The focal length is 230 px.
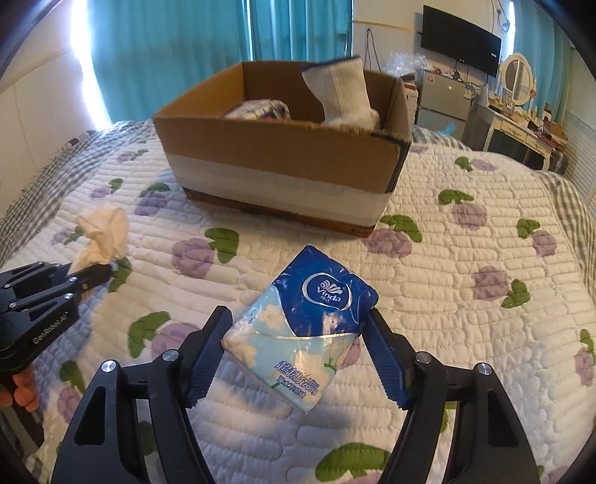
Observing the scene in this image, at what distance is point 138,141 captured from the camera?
0.368m

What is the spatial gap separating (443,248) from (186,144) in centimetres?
25.6

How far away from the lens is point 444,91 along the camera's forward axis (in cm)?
105.9

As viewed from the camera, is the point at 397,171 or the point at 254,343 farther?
the point at 397,171

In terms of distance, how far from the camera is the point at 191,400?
0.189 feet

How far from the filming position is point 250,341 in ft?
0.306

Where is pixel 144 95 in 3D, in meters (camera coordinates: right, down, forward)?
(-0.815, -0.819, 0.803)

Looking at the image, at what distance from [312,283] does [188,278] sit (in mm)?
121

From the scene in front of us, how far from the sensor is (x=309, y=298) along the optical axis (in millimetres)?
104

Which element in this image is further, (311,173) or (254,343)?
(311,173)

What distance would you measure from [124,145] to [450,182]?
1.986 ft

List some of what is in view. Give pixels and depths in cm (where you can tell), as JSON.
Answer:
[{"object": "box", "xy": [283, 164], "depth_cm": 15.8}, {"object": "white sock", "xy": [342, 93], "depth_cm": 17.4}, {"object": "round mirror", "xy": [517, 78]}, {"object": "wall screen", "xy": [460, 44]}, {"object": "blue tissue pack", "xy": [301, 327], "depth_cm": 9.7}, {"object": "white quilt", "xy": [465, 335], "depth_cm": 13.7}]

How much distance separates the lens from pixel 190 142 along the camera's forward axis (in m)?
0.161

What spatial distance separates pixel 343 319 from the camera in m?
0.102

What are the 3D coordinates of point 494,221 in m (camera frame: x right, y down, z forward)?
(0.230, -0.034, 0.193)

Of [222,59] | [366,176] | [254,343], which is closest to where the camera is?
[254,343]

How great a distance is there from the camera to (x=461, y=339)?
136 millimetres

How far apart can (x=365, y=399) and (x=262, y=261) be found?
0.133 metres
